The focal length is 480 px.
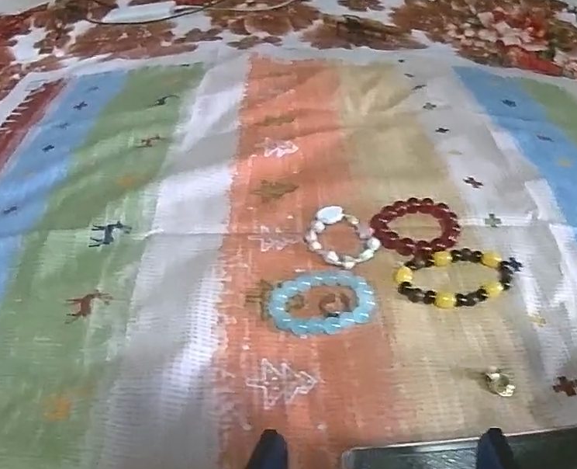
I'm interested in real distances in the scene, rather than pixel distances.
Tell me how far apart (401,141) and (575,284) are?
245mm

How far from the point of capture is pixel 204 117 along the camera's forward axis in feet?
1.797

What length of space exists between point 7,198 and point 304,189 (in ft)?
1.033

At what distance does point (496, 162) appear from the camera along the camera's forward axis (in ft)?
1.564

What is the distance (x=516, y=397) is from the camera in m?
0.267

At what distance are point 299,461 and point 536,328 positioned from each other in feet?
0.650

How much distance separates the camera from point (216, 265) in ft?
1.189

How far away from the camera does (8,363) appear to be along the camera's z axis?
0.955 ft

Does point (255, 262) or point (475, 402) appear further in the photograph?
point (255, 262)

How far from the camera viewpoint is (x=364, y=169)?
462mm

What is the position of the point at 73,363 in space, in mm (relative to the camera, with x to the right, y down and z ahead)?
(-148, 78, 291)

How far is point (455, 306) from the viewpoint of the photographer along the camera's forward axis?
329 millimetres

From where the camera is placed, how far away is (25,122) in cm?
58.6

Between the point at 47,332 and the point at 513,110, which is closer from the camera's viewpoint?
the point at 47,332

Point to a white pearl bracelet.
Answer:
(340, 234)

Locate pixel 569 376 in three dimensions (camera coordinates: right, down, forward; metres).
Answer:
(0.192, 0.093, 0.275)

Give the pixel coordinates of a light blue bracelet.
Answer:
[322, 301]

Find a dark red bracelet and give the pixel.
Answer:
(416, 224)

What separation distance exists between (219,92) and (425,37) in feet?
1.401

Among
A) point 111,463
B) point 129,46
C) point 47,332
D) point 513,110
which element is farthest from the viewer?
point 129,46
